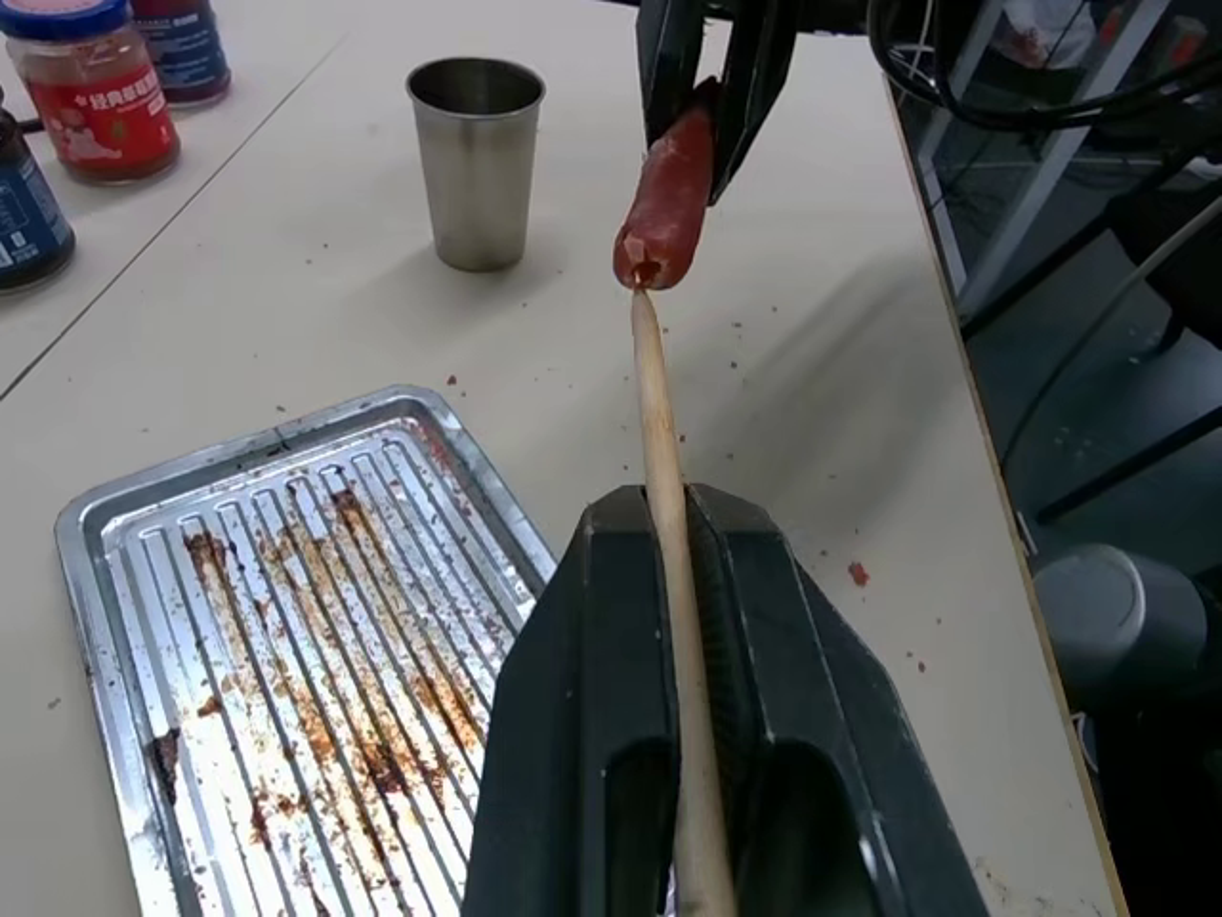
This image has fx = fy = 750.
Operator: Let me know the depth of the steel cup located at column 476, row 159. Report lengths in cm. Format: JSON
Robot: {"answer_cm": 33.4}
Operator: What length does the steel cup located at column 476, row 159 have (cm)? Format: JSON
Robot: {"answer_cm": 9.9}
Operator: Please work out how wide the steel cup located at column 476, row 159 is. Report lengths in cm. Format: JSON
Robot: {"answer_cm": 5.0}
